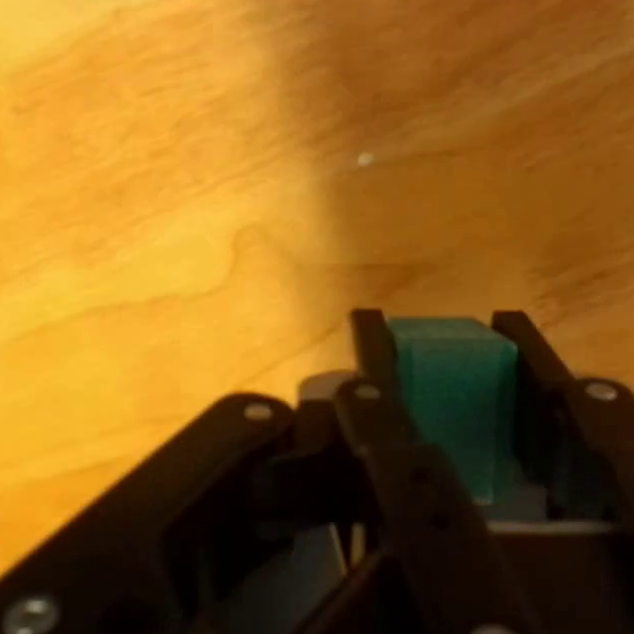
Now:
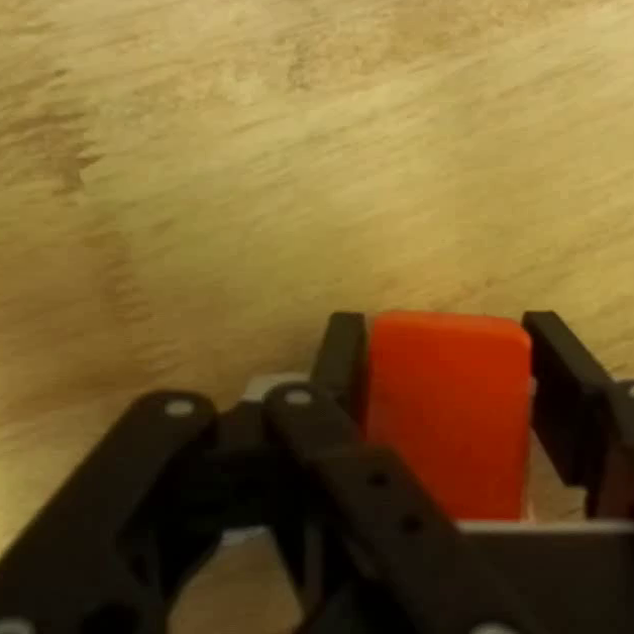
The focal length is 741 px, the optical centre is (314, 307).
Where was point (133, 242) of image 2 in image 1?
out of view
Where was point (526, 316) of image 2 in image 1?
moved
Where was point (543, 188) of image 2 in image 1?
out of view
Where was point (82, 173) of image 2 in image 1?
out of view
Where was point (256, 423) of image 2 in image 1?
on the gripper
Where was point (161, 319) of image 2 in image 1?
out of view
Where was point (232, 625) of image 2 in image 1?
out of view
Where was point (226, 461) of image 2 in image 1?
on the gripper
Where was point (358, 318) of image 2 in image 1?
moved
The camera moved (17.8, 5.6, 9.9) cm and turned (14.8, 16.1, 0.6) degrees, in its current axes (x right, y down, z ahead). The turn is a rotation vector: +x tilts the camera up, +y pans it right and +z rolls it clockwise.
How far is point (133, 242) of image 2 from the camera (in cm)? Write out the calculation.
Same point in image 1: out of view, so can't triangulate
Depth by eye ≈ 16.2 cm
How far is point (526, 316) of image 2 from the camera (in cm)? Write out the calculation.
Same point in image 1: it moved, so can't triangulate
Depth by eye ≈ 16.3 cm
